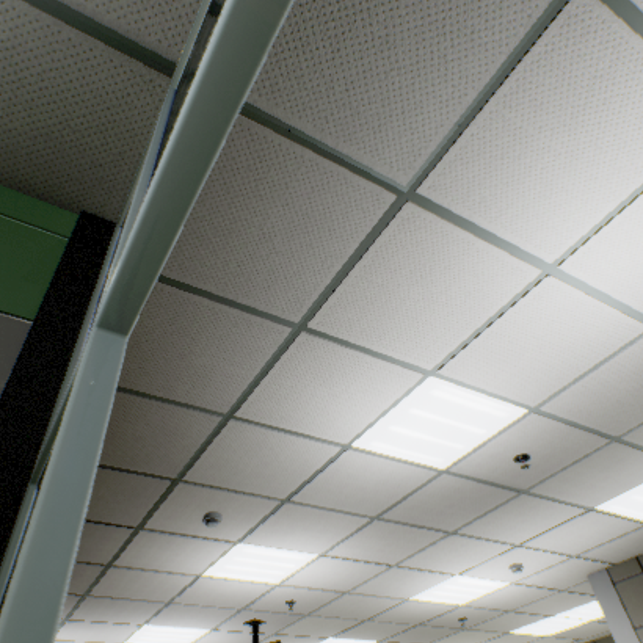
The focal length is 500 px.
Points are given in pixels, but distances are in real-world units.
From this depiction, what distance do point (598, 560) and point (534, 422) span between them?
12.7 feet

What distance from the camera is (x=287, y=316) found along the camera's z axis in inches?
112

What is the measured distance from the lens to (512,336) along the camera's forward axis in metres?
3.16

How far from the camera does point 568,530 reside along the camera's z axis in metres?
5.61

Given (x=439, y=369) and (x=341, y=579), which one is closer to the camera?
(x=439, y=369)

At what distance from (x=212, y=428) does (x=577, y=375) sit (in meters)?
2.58

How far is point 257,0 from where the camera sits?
24.1 inches

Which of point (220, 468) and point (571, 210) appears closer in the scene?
point (571, 210)

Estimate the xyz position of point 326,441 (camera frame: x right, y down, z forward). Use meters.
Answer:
(0.04, 0.92, 3.87)

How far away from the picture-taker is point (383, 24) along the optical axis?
5.98 ft

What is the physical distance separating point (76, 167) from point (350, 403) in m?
2.26

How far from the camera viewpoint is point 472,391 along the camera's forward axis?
3.55 meters

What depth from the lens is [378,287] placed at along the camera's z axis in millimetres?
2754

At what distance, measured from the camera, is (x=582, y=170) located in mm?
2348

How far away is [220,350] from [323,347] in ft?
2.05

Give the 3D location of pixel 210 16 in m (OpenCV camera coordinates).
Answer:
(-0.33, -0.90, 1.46)

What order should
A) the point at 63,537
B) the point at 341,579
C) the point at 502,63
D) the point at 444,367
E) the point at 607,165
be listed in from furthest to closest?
the point at 341,579 → the point at 444,367 → the point at 607,165 → the point at 502,63 → the point at 63,537

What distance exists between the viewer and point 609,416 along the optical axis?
13.0 ft

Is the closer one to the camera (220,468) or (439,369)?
(439,369)

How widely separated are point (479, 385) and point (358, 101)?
7.20ft

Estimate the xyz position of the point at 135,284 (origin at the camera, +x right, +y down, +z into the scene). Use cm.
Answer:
(-34, -7, 91)

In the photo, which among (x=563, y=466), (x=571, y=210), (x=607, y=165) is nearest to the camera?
(x=607, y=165)

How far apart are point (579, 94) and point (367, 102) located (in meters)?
0.88
